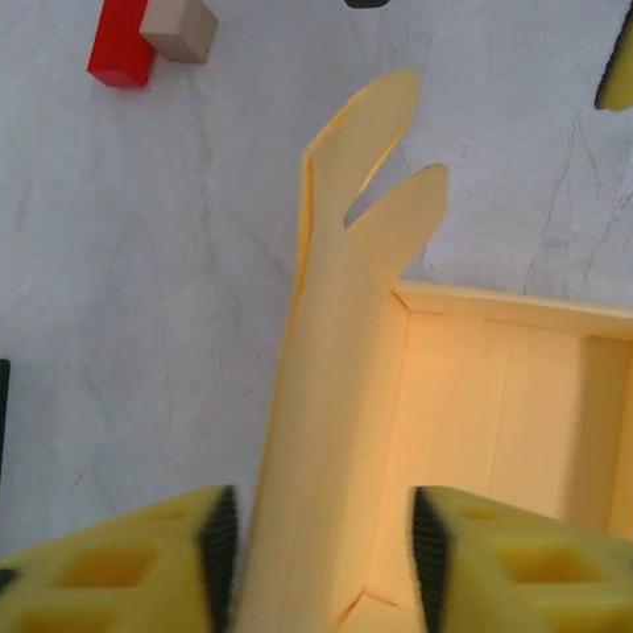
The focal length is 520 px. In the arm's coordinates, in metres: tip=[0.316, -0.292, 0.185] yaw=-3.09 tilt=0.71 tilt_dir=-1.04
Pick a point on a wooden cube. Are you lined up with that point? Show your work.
Wooden cube: at (178, 27)
Where the gripper would land if lowered straight down: (450, 446)
Offset right in the image: about -0.139 m
Offset up in the image: about 0.236 m
Image right, in the arm's axes = (cos(yaw), sin(yaw)) = (cos(-3.09), sin(-3.09)) = (-0.999, -0.052)
Image up, in the arm's axes = (-sin(yaw), cos(yaw)) = (0.052, -0.999)
Move = offset right * image right + offset up * image up = -0.139 * (-0.999, -0.052) + 0.236 * (0.052, -0.999) = (0.151, -0.229) m
Goal = tip + move = (0.316, -0.292) + (0.151, -0.229) = (0.467, -0.521) m
Length of the move = sqrt(0.151^2 + (-0.229)^2) = 0.274 m
Lined up (within 0.02 m)? 0.274 >= 0.02, so no
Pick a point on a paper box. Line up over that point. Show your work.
Paper box: at (509, 398)
Where the gripper would land if lowered straight down: (450, 446)
Offset right in the image: about 0.027 m
Offset up in the image: about 0.022 m
Image right, in the arm's axes = (cos(yaw), sin(yaw)) = (cos(-3.09), sin(-3.09)) = (-0.999, -0.052)
Image up, in the arm's axes = (-sin(yaw), cos(yaw)) = (0.052, -0.999)
Move = offset right * image right + offset up * image up = 0.027 * (-0.999, -0.052) + 0.022 * (0.052, -0.999) = (-0.026, -0.023) m
Goal = tip + move = (0.316, -0.292) + (-0.026, -0.023) = (0.290, -0.315) m
Length of the move = sqrt((-0.026)^2 + (-0.023)^2) = 0.035 m
Already lined up (within 0.02 m)? 0.035 >= 0.02, so no
